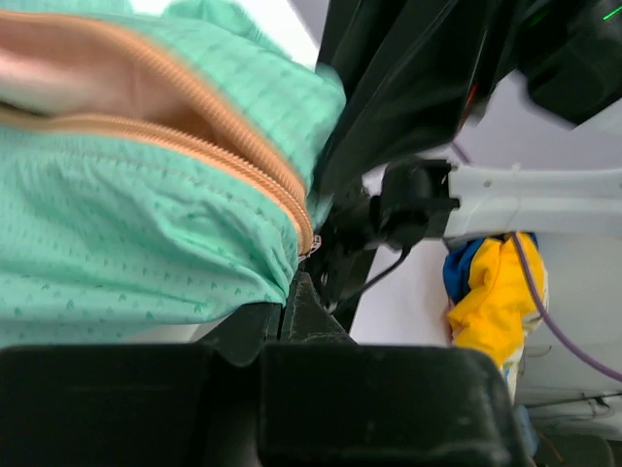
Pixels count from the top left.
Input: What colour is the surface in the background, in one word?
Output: White
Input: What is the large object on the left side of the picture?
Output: A mint green zippered fabric item
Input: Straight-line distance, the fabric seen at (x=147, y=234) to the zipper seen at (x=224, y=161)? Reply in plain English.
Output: The estimated distance from the zipper seen at (x=224, y=161) to the fabric seen at (x=147, y=234) is 3.2 cm.
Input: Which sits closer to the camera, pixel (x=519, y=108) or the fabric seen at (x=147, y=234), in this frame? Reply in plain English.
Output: Measured from the camera, the closer of pixel (x=519, y=108) and the fabric seen at (x=147, y=234) is the fabric seen at (x=147, y=234).
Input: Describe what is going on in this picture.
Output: A mint green fabric item with an open orange zipper fills the left side, and black gripper parts are close to the end of the zipper. Behind it are a pale surface, a white and black robot arm-like part, and a bundle of yellow, blue and white material on the right.
